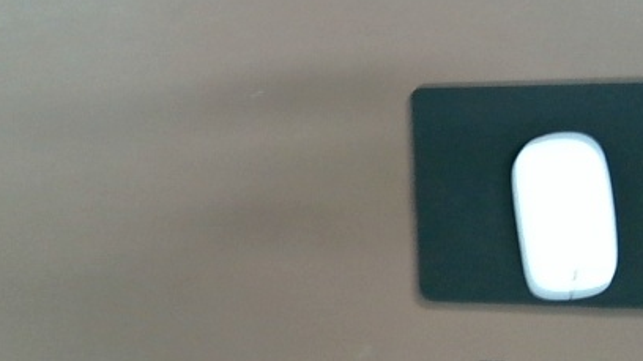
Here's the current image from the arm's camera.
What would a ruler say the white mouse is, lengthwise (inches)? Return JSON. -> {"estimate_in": 4.5}
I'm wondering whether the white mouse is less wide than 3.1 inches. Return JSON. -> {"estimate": true}
